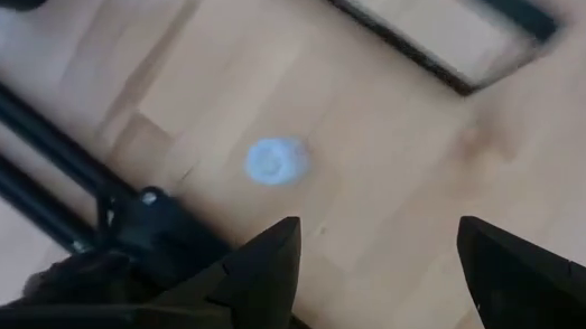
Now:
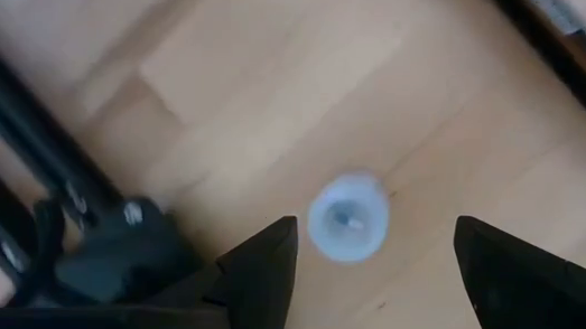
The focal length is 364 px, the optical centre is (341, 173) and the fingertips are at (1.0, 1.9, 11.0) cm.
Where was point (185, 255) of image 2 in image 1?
[188, 218]
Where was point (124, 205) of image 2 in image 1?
[143, 195]
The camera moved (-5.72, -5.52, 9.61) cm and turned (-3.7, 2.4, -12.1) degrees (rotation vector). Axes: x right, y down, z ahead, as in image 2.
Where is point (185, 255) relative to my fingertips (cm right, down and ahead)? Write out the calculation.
Same point in image 1: (188, 218)
Lens distortion: small
With the camera's turn undone = (188, 218) rotated by (3.7, -2.4, 12.1) degrees = (167, 160)
Shift in y = 160 - 255 = -95 px
Pixels from centre = 160 - 173 = -13 px
Depth = (focal length * move down - pixels from centre * move ahead) / shift = (364 * (-5.52) - (-13) * 9.61) / (-95) = (-2009.28 - (-124.93)) / (-95) = -1884.35 / (-95) = 19.8 cm
Right of the camera = (x - centre x) * depth / focal length = (185 - 341) * 19.8 / 364 = -8.5 cm
Down from the camera = (y - centre y) * depth / focal length = (255 - 173) * 19.8 / 364 = 4.5 cm
Offset = (right, down, depth) - fingertips = (-8.5, 4.5, 19.8) - (1.0, 1.9, 11.0) = (-9.5, 2.6, 8.8) cm
Would the fingertips close on that exact spot? no
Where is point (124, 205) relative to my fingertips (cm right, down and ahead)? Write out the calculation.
Same point in image 1: (143, 195)
Lens distortion: small
With the camera's turn undone = (143, 195) rotated by (3.7, -2.4, 12.1) degrees = (125, 127)
Shift in y = 127 - 205 = -78 px
Pixels from centre = 127 - 173 = -46 px
Depth = (focal length * move down - pixels from centre * move ahead) / shift = (364 * (-5.52) - (-46) * 9.61) / (-78) = (-2009.28 - (-442.06)) / (-78) = -1567.22 / (-78) = 20.1 cm
Right of the camera = (x - centre x) * depth / focal length = (124 - 341) * 20.1 / 364 = -12.0 cm
Down from the camera = (y - centre y) * depth / focal length = (205 - 173) * 20.1 / 364 = 1.8 cm
Offset = (right, down, depth) - fingertips = (-12.0, 1.8, 20.1) - (1.0, 1.9, 11.0) = (-13.0, -0.1, 9.1) cm
Would the fingertips close on that exact spot? no
